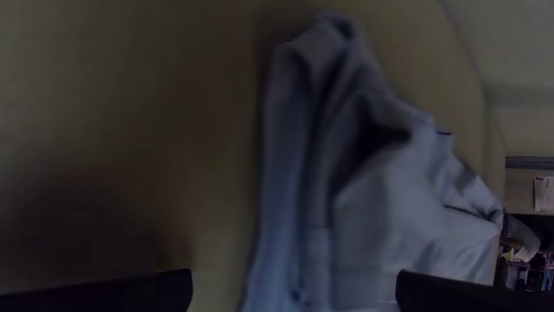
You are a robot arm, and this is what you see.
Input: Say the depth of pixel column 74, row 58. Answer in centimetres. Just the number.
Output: 9.6
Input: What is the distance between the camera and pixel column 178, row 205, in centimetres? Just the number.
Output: 12.5
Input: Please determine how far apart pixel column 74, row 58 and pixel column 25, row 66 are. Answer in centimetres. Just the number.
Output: 1.7
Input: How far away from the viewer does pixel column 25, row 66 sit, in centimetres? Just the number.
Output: 8.4
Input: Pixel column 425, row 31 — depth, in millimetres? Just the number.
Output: 338
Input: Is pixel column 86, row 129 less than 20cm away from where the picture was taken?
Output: Yes.
